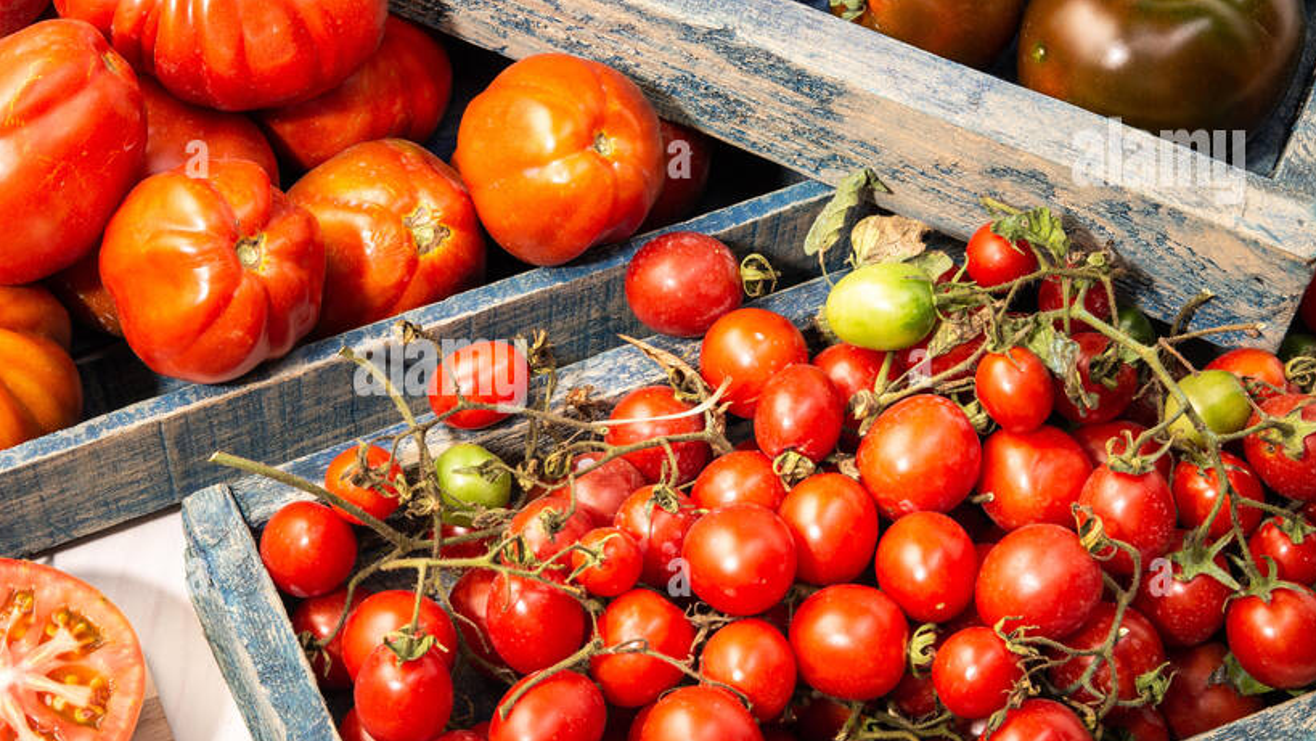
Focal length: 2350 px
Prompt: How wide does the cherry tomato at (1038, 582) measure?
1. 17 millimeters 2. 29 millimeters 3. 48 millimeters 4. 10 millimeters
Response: 2

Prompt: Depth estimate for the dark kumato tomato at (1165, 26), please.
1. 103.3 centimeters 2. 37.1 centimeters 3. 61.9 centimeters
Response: 3

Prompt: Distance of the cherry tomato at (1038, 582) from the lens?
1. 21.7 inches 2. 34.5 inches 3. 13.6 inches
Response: 1

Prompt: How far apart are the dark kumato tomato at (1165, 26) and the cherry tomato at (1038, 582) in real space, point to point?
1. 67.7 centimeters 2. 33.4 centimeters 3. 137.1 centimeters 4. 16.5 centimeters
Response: 4

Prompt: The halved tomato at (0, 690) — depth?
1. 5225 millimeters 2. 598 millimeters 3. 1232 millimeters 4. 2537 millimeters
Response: 2

